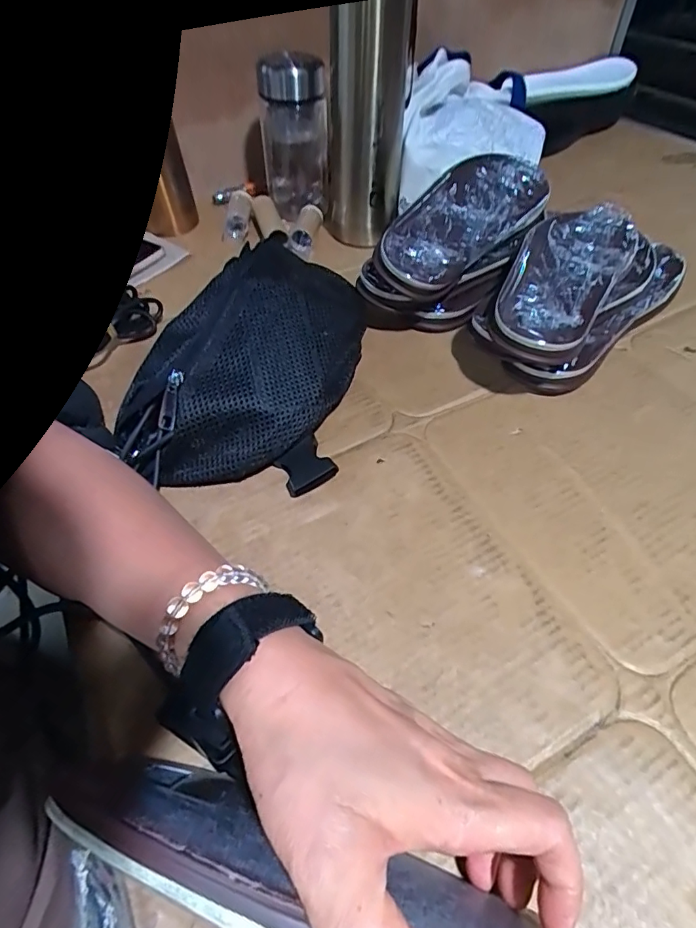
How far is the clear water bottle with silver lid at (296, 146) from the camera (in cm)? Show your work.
Opposite edges: (281, 51), (295, 218)
Real size ≈ 20.7 cm
Apparent size = √((295 - 281)² + (218 - 51)²) = 168 px
Focal length ≈ 490 px
Distance = focal length × real size / apparent size = 490 × 20.7 / 168 = 60.4 cm
